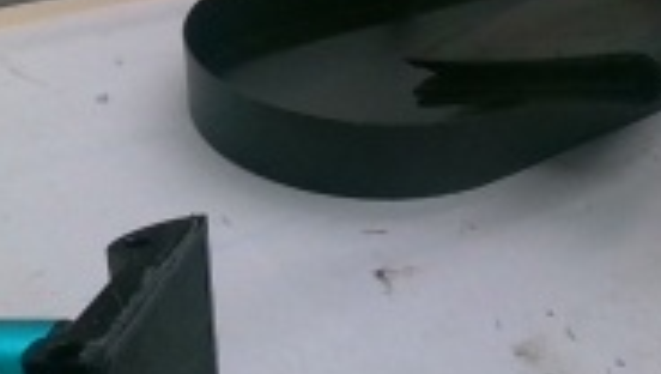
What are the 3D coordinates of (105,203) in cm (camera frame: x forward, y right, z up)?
(27.1, -7.6, -0.6)

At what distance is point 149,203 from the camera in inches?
10.69

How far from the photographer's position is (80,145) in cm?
30.2

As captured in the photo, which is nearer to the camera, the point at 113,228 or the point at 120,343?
the point at 120,343

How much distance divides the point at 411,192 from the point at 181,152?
8.9 centimetres

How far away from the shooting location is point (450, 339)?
0.22 m

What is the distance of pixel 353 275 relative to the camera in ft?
0.79

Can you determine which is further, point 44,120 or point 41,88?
point 41,88

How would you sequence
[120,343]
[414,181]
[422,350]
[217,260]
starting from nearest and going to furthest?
[120,343] → [422,350] → [217,260] → [414,181]

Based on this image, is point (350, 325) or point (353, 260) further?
point (353, 260)

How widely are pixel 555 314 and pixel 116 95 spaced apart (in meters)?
0.20

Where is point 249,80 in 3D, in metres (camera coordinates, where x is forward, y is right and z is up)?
(0.345, -0.034, 0.045)

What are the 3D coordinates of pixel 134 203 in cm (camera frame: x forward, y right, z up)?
(27.1, -6.6, -0.6)

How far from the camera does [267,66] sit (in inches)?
14.06

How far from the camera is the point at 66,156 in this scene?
295mm

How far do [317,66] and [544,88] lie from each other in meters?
0.12

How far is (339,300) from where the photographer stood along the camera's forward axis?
0.23 meters

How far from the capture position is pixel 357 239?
0.26 metres

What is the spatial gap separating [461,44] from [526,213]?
73mm

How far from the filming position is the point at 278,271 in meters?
0.24

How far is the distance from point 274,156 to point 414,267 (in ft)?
0.22

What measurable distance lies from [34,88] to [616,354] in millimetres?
257

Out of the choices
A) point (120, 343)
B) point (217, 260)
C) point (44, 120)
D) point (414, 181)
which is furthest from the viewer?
point (44, 120)
